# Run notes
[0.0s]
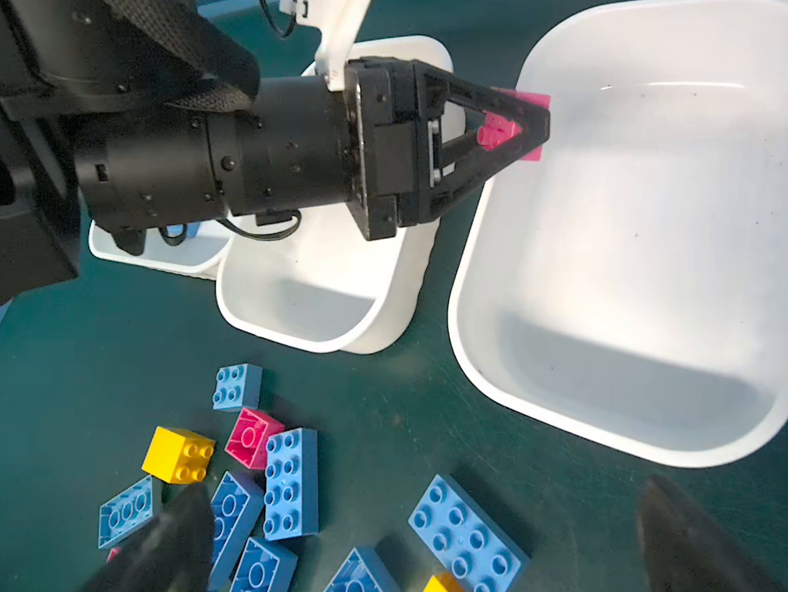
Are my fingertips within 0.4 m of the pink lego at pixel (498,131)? Yep
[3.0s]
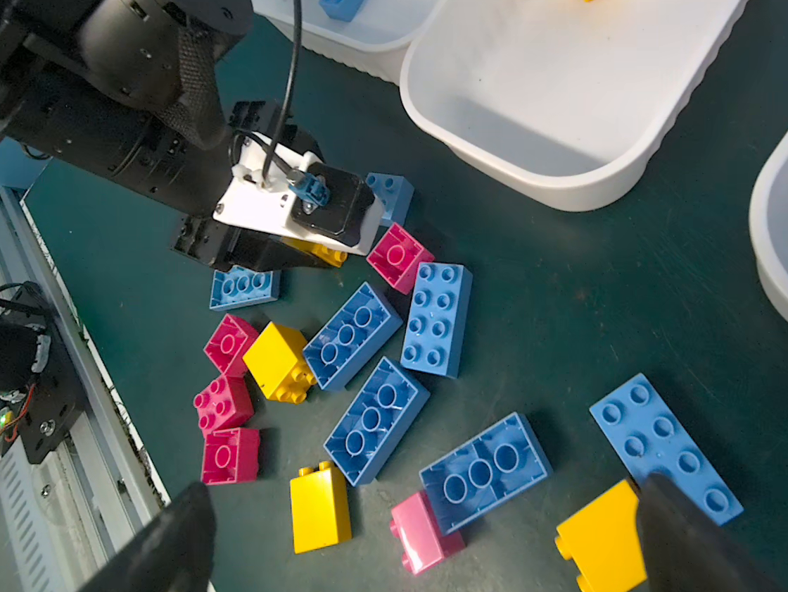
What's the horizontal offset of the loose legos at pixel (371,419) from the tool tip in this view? Left: 0.024 m
